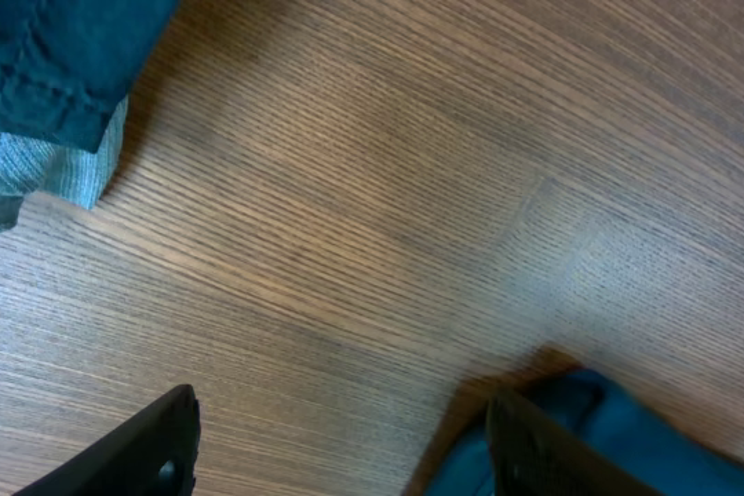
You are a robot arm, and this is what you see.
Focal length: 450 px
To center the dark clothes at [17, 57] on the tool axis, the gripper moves 67 mm to the left and 68 mm up.
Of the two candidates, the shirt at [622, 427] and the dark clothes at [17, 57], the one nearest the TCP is the dark clothes.
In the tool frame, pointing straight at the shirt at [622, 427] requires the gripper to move down.
